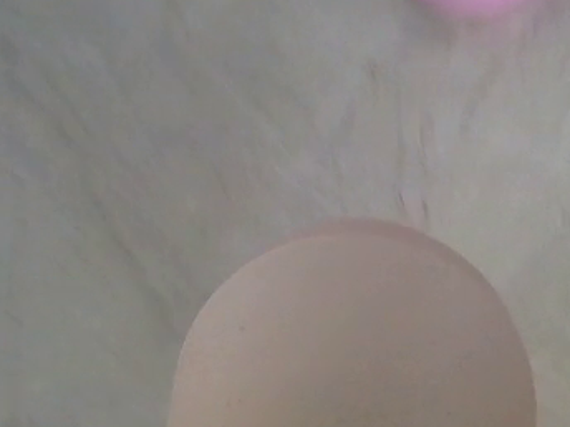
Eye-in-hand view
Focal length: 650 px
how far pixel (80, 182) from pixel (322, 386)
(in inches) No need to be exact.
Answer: My estimate is 4 inches.
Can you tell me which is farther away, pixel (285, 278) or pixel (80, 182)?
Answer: Pixel (80, 182) is the more distant one.
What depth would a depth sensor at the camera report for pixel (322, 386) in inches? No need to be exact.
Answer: That's 3 inches.
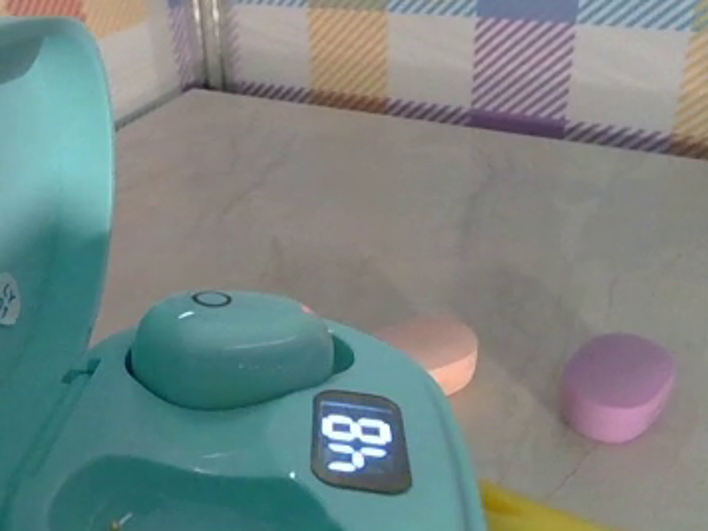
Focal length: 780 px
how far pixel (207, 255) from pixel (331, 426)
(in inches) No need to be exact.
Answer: My estimate is 18 inches.
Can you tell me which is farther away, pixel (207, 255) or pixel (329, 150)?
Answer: Pixel (329, 150) is the more distant one.
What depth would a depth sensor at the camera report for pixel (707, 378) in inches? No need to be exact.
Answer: That's 16 inches.
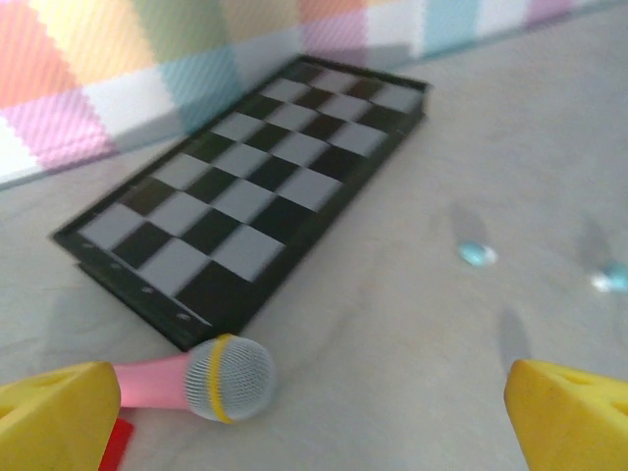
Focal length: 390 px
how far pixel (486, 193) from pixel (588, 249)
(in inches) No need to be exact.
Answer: My estimate is 4 inches.
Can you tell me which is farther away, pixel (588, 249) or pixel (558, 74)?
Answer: Pixel (558, 74) is the more distant one.
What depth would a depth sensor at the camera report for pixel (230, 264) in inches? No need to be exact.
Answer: That's 11 inches.
